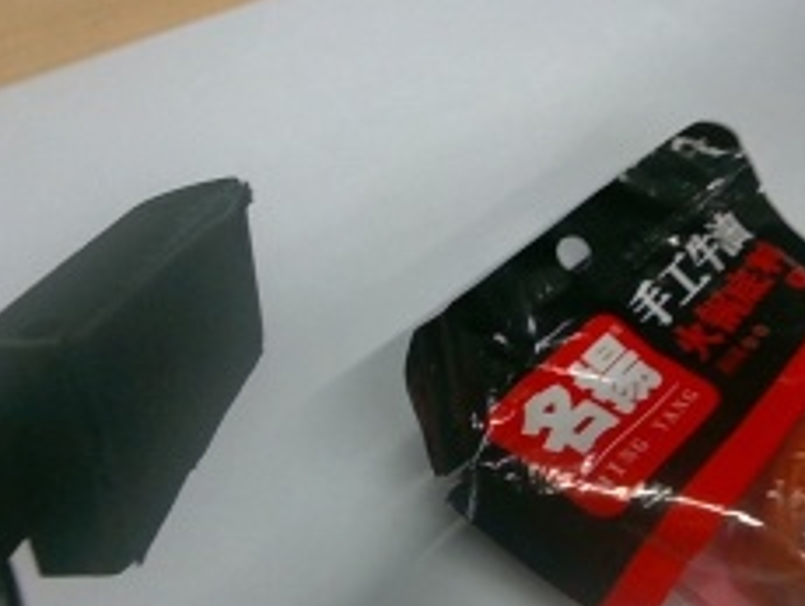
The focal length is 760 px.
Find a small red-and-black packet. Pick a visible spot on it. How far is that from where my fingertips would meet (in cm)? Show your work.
Where the fingertips would meet: at (551, 219), depth ≈ 10.8 cm
Small red-and-black packet: at (617, 369), depth ≈ 15.8 cm
Forward = object depth − fingertip depth = 15.8 − 10.8 = 5.0 cm
Right of the fingertips ≈ 1.6 cm
Down from the fingertips ≈ 2.9 cm
Straight-line distance = √(forward² + right² + down²) = √(5.0² + 1.6² + 2.9²) = 6.0 cm
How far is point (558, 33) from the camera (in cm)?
24.3
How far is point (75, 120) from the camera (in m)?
0.189
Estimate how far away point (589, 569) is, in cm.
13.4
